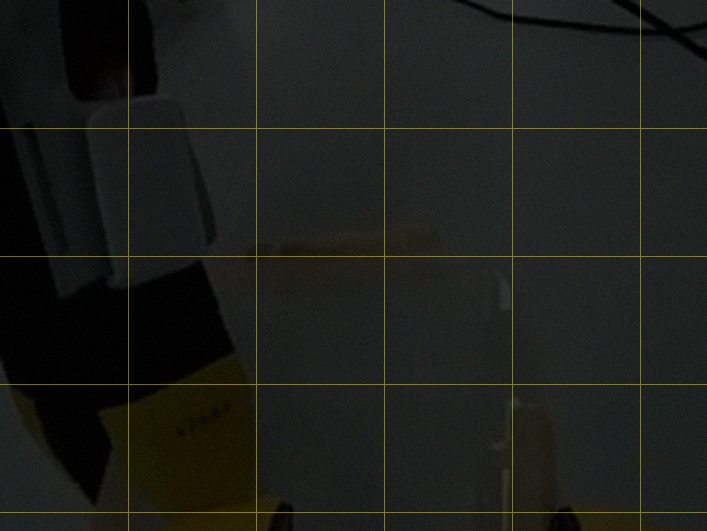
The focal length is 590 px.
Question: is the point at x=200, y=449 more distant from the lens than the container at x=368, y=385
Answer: Nope

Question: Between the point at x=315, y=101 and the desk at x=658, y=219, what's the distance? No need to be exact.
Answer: 0.23 metres

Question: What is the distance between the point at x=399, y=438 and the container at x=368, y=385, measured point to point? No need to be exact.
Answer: 0.03 metres

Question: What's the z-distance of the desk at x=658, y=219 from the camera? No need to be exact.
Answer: 0.23 metres

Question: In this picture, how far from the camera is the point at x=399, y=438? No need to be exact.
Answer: 0.21 metres

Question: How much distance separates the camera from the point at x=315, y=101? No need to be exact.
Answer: 0.37 metres

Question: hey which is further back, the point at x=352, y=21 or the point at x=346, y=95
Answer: The point at x=352, y=21

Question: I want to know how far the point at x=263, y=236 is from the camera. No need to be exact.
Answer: 0.30 metres

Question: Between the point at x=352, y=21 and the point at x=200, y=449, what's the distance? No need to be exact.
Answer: 0.40 metres

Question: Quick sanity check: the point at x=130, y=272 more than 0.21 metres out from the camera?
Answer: Nope

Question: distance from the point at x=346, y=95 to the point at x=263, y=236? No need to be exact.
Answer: 0.12 metres

